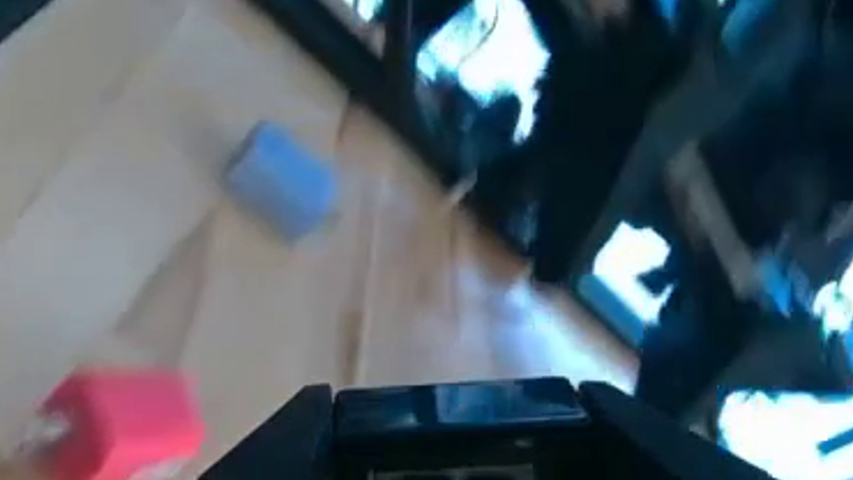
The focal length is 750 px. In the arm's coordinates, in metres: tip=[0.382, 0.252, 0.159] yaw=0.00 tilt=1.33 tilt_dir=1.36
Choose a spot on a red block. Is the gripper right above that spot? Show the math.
Red block: pixel (125, 414)
Where the gripper would land: (469, 413)
Gap right in the image: about -0.009 m
Gap up in the image: about 0.084 m
Image right, in the arm's axes = (cos(yaw), sin(yaw)) = (cos(0.00), sin(0.00)) = (1.000, 0.000)
Image up, in the arm's axes = (-sin(yaw), cos(yaw)) = (0.000, 1.000)
Move = gap right * image right + gap up * image up = -0.009 * (1.000, 0.000) + 0.084 * (0.000, 1.000) = (-0.009, 0.084) m
Target = tip + move = (0.382, 0.252) + (-0.009, 0.084) = (0.373, 0.336) m
Distance to move = sqrt((-0.009)^2 + 0.084^2) = 0.084 m
Lined up (within 0.02 m)? 0.084 >= 0.02, so no
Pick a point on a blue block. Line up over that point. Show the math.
Blue block: pixel (280, 178)
Where the gripper would land: (469, 413)
Gap right in the image: about 0.026 m (measured parallel to the ground, though from here the point appears left of the landing spot)
Gap up in the image: about 0.279 m
Image right, in the arm's axes = (cos(yaw), sin(yaw)) = (cos(0.00), sin(0.00)) = (1.000, 0.000)
Image up, in the arm's axes = (-sin(yaw), cos(yaw)) = (0.000, 1.000)
Move = gap right * image right + gap up * image up = 0.026 * (1.000, 0.000) + 0.279 * (0.000, 1.000) = (0.026, 0.279) m
Target = tip + move = (0.382, 0.252) + (0.026, 0.279) = (0.408, 0.531) m
Distance to move = sqrt(0.026^2 + 0.279^2) = 0.280 m
Lined up already (within 0.02 m)? 0.280 >= 0.02, so no
